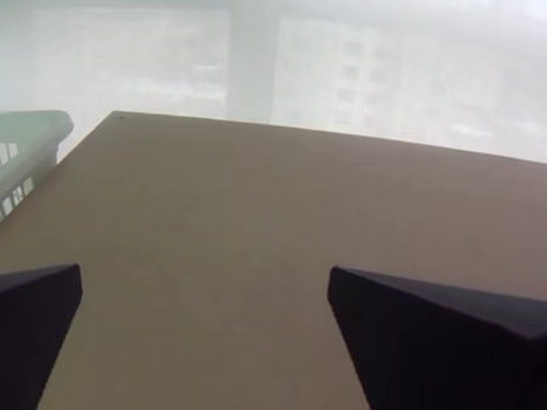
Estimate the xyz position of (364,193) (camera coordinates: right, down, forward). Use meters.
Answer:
(0.097, -0.011, 0.445)

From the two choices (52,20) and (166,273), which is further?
(52,20)

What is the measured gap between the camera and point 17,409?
6.6 centimetres

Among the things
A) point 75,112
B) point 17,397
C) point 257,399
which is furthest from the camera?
point 75,112

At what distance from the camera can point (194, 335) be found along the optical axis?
0.263 meters

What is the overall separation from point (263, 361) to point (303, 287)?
7.6 cm

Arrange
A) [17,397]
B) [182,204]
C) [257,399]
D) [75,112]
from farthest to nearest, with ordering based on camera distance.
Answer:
[75,112] → [182,204] → [257,399] → [17,397]

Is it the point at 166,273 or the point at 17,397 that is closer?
the point at 17,397

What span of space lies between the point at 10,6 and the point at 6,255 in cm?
62.4

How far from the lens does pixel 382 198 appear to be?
0.440 metres

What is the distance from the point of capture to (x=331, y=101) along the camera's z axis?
722mm

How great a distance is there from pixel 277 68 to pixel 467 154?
344mm

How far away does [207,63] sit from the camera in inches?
27.45

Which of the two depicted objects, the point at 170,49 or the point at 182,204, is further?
the point at 170,49

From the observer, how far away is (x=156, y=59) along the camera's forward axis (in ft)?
2.283

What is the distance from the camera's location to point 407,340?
0.259ft

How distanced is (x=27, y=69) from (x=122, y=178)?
0.503 m

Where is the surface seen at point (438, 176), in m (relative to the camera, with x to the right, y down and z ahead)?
(0.206, -0.032, 0.500)

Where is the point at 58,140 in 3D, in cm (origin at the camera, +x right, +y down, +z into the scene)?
(-24.2, -7.2, 43.3)

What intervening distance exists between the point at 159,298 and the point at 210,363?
6.7cm

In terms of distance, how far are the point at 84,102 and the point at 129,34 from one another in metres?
0.172

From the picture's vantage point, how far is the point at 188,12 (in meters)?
0.650

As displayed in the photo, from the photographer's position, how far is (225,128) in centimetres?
55.6
